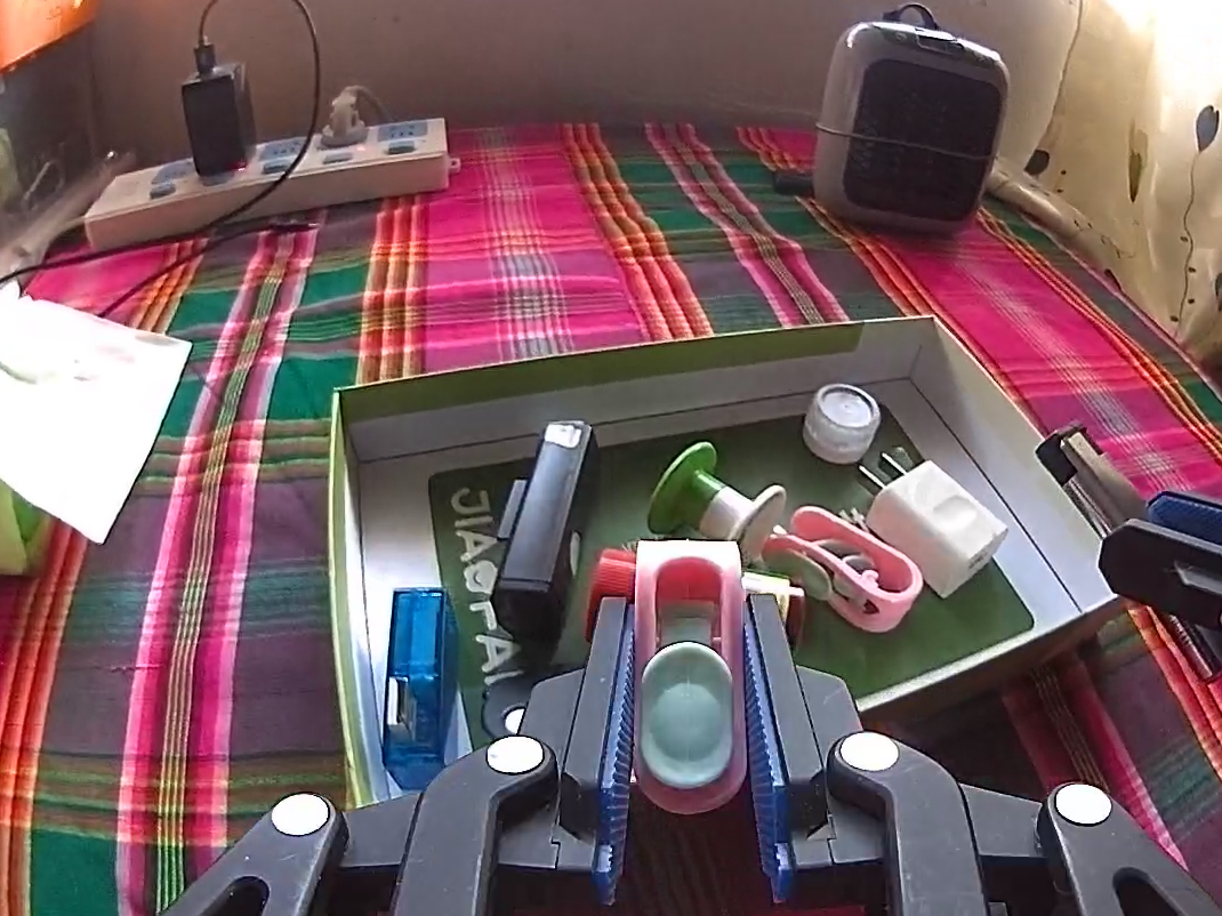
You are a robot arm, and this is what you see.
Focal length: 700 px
Prompt: Held up as a printed transparency and seen from its printed side, which side of the green spool would the white charger be on, right or left?
Response: right

Prompt: Does the power strip fall short of being as far from the camera as the black lighter?
Response: no

Prompt: With zero at the image's left edge, would a horizontal ruler reading at the blue block at (420, 672) exceed one at the green spool?
Response: no

Prompt: Looking from the camera, where would a wedge on the pink clip stop it from drifting sideways into the power strip, right or left?
Response: left

Prompt: If the power strip and the white charger were towed in a line straight toward the camera, would the white charger be in front?
Response: yes

Prompt: If the power strip and the pink clip swapped places, which one would move rightward in the picture, the power strip or the pink clip?
Response: the power strip

